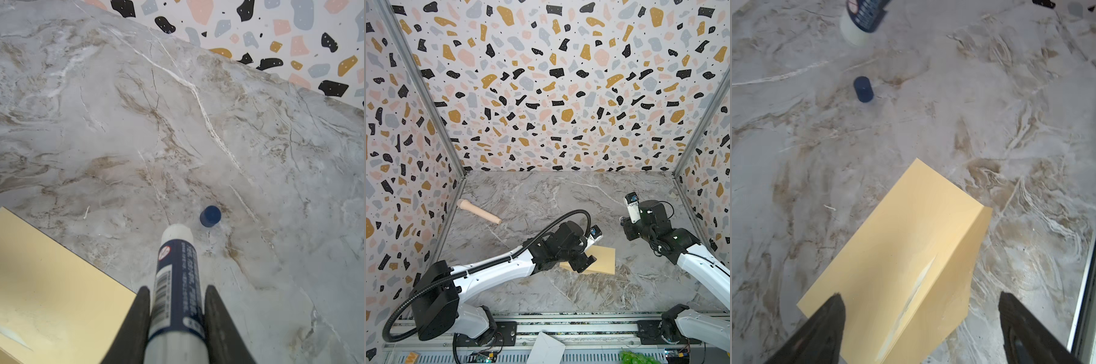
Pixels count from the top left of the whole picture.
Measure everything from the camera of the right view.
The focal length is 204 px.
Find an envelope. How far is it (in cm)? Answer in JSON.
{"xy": [903, 246], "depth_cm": 24.7}
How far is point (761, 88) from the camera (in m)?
0.335
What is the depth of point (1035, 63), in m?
0.337
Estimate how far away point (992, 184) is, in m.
0.271
